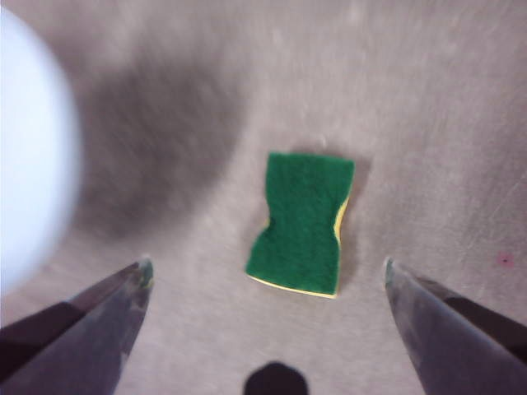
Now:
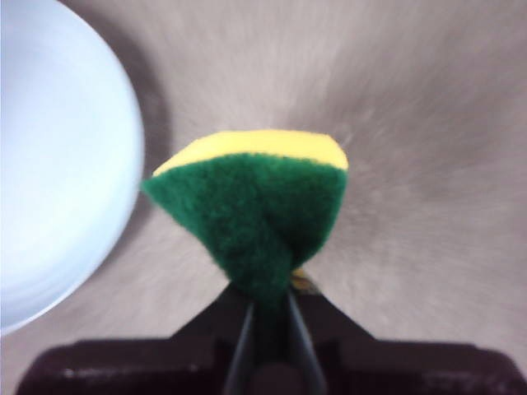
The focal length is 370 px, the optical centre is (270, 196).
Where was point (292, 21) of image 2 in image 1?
[280, 76]
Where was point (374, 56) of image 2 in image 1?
[338, 87]
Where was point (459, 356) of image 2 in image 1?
on the gripper
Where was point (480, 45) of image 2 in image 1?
[419, 65]
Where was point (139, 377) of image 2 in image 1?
on the gripper
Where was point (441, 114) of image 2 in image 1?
[393, 117]
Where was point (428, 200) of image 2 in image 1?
[388, 179]
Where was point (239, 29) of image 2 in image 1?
[246, 88]
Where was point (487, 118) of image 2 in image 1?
[430, 114]
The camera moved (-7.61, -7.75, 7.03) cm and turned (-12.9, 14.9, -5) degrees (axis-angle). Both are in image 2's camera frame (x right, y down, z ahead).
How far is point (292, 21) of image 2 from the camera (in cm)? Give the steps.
Match in image 1: (280, 76)
Lens distortion: small
Corrected for the turn = (280, 76) rotated by (12.9, -14.9, 5) degrees = (194, -33)
Parallax in x = 194 - 292 = -98 px
Pixels from centre = 194 - 270 = -76 px
Depth = (focal length × move right - pixels from centre × move ahead) / parallax = (370 × (-7.61) - (-76) × 7.03) / (-98) = (-2815.7 - (-534.28)) / (-98) = -2281.42 / (-98) = 23.3 cm
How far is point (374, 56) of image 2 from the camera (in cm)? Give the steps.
Match in image 1: (338, 87)
Lens distortion: small
Corrected for the turn = (338, 87) rotated by (12.9, -14.9, 5) degrees = (256, -6)
Parallax in x = 256 - 374 = -118 px
Pixels from centre = 256 - 270 = -14 px
Depth = (focal length × move right - pixels from centre × move ahead) / parallax = (370 × (-7.61) - (-14) × 7.03) / (-118) = (-2815.7 - (-98.42)) / (-118) = -2717.28 / (-118) = 23.0 cm
